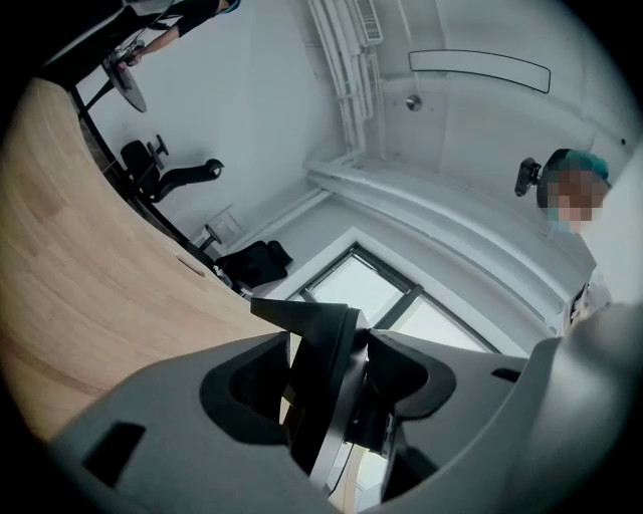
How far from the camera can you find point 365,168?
7.484ft

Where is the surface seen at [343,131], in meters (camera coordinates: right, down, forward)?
(0.266, -2.094, 2.086)

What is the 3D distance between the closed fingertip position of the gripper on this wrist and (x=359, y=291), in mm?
1611

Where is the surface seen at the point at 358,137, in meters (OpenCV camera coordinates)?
(0.444, -1.721, 1.819)

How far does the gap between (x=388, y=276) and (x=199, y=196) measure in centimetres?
238.3

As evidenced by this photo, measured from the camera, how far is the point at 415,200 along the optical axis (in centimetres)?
108.4

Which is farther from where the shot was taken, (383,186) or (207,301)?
(383,186)

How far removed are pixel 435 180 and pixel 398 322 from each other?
6.359 ft

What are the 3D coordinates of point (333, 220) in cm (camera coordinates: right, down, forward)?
(7.9, -47.9, 192.7)

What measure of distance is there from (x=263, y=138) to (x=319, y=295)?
2073 mm

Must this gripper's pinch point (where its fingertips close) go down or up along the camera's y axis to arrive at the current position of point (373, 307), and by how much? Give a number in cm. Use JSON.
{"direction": "down", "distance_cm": 47.0}

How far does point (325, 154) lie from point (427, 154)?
1.546 m

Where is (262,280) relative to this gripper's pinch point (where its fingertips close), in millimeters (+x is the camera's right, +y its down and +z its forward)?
(-621, 169, 1273)

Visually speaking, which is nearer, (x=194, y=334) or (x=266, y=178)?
(x=194, y=334)

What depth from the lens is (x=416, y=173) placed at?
1901mm

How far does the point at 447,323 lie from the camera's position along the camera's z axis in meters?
1.191

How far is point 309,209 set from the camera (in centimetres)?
220.6

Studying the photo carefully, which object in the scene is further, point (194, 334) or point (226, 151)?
point (226, 151)

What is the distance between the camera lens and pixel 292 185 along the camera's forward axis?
2154 mm

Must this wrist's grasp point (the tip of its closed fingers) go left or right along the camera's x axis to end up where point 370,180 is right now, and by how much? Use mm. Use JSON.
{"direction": "right", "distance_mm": 405}

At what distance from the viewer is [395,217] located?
1372 millimetres

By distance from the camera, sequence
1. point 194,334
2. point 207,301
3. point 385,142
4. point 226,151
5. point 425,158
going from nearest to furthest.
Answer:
point 194,334 → point 207,301 → point 226,151 → point 425,158 → point 385,142

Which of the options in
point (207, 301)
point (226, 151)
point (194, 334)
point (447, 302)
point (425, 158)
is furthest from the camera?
point (425, 158)

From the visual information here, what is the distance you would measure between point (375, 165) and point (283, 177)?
151.6cm

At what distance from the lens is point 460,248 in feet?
3.195

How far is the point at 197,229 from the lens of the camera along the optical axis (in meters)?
1.596

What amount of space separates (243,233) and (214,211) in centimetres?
49.9
